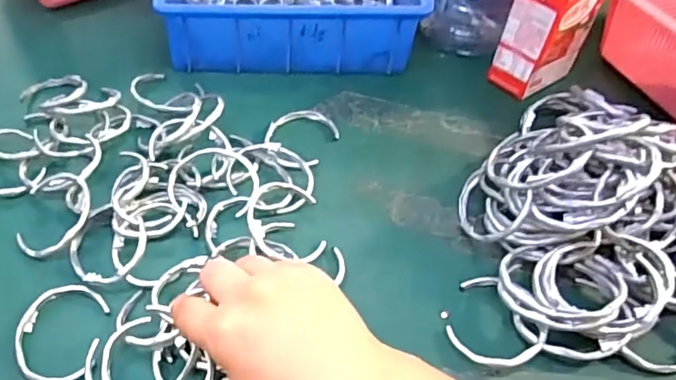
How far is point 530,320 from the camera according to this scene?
0.369 meters

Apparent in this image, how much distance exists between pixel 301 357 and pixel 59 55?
0.430 metres

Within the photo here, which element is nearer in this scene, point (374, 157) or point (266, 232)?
point (266, 232)

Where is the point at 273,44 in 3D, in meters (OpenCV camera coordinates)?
(-0.060, -0.132, 0.507)

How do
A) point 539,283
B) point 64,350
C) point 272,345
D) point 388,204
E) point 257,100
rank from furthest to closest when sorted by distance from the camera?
point 257,100 > point 388,204 > point 539,283 > point 64,350 > point 272,345

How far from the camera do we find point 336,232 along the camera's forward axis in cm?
40.8

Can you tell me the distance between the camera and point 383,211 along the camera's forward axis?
1.409 feet

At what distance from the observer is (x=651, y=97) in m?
0.531

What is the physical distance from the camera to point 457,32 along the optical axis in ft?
1.897

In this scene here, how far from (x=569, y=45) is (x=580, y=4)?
3.9 cm

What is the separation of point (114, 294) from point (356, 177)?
0.672 feet

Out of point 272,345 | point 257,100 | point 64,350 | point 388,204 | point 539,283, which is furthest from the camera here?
point 257,100

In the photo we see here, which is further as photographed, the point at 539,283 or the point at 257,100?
the point at 257,100

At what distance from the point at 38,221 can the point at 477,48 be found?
1.419 ft

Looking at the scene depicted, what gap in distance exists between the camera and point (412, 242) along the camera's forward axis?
1.361 feet

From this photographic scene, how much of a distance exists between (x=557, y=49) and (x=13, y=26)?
0.529m

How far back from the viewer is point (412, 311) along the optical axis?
0.375m

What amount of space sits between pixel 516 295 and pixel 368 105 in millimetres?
216

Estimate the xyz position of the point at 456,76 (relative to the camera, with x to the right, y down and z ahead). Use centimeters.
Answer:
(10.7, -10.5, 55.1)

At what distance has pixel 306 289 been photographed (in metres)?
0.284

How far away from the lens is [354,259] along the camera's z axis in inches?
15.58

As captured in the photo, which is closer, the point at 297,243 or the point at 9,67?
the point at 297,243

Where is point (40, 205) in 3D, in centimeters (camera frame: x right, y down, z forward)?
(-22.8, 1.2, 39.5)
